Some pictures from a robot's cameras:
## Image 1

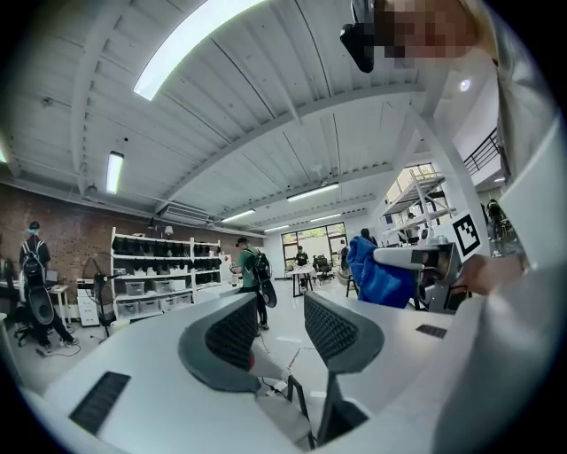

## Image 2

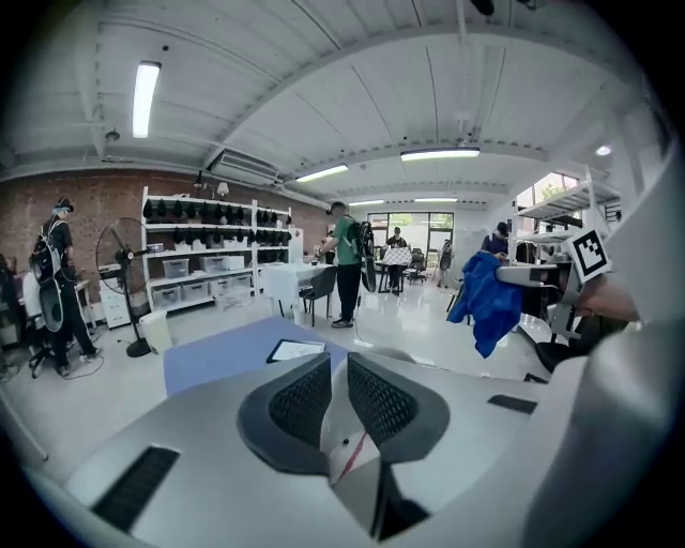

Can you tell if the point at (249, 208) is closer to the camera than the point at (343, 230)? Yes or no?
No
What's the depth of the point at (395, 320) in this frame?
Approximately 2.44 m.
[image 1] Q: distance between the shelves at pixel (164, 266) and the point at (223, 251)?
The distance is about 2.65 m.
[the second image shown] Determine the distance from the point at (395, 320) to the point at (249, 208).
Around 3.56 m, point to point.
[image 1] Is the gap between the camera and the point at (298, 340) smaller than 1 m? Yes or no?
No
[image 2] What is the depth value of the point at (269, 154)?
2.75 m or so.
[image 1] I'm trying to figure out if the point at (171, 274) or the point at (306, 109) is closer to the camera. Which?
Pretty sure it's the point at (306, 109).
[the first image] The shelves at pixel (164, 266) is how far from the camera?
The shelves at pixel (164, 266) sits about 2.59 m away.
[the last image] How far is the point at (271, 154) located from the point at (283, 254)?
My estimate is 2.37 m.
